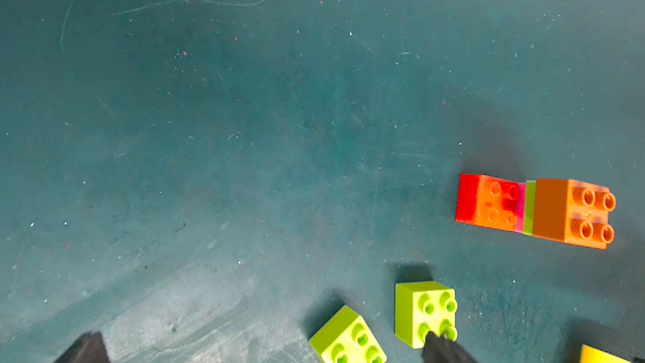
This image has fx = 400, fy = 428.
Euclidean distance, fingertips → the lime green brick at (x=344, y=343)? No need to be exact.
around 0.16 metres
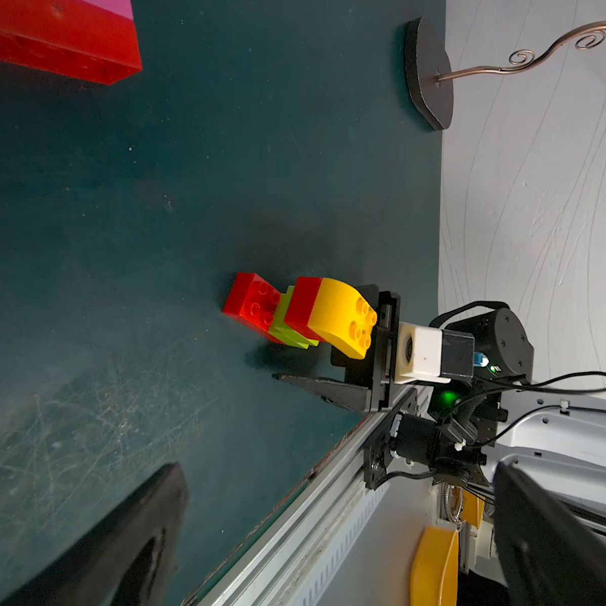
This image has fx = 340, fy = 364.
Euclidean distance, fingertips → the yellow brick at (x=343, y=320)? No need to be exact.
around 0.13 metres
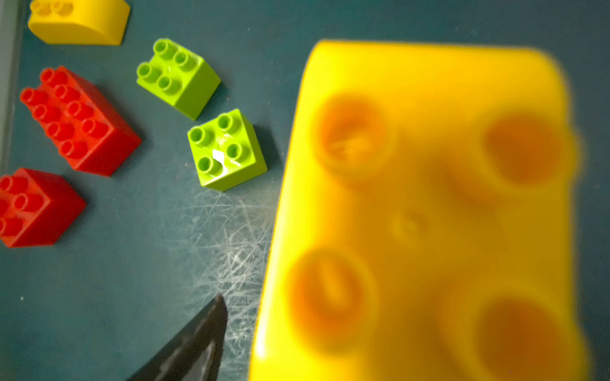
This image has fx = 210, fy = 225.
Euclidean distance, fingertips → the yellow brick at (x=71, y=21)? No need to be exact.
around 0.23 metres
